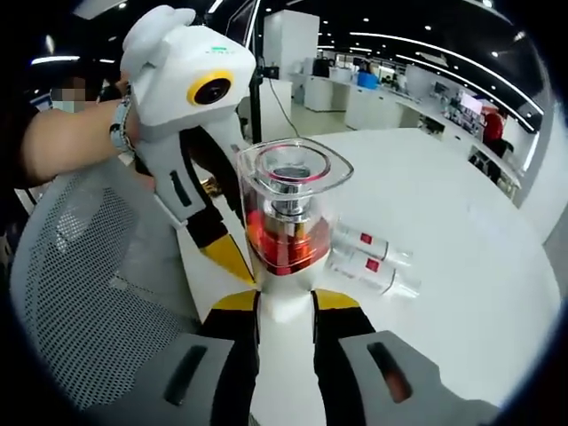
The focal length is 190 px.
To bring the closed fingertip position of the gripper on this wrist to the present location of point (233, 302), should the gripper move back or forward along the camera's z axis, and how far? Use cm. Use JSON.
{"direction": "back", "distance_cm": 3.9}

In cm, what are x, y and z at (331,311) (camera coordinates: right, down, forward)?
(2.2, 4.9, 7.9)

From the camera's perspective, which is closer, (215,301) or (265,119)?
(215,301)

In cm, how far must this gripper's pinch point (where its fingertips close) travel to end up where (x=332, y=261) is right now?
8.0

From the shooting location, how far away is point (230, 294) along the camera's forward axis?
0.185 m

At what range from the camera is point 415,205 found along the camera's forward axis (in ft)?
1.002

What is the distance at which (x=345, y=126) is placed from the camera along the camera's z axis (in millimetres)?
2724

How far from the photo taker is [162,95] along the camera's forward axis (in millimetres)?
64

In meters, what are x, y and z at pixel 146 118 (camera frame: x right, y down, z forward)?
(-0.074, -0.048, 0.070)

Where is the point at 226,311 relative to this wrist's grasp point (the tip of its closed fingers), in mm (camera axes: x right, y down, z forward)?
(-40, -6, -50)

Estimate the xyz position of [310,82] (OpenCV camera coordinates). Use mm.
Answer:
(470, -2457, 2983)

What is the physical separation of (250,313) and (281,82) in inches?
81.32

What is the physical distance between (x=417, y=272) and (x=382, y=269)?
0.083 m

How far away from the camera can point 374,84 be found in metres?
2.201

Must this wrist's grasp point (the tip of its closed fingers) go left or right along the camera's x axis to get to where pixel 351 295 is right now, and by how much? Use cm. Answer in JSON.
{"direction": "right", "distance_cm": 6.3}

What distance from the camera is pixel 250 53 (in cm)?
7.7

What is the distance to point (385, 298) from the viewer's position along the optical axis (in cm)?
18.1

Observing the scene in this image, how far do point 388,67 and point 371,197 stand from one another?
559.0cm

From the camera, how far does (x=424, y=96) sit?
311.5cm

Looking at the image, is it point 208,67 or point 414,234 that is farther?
point 414,234

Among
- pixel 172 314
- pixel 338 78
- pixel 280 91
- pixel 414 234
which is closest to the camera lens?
pixel 172 314

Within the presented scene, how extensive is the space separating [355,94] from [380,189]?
2783 millimetres

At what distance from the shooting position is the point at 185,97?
0.073 metres

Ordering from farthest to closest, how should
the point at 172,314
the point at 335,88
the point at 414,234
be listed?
the point at 335,88 → the point at 414,234 → the point at 172,314

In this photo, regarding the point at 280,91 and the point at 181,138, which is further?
the point at 280,91

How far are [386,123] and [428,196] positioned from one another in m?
2.435

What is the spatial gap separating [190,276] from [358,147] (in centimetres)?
48.9
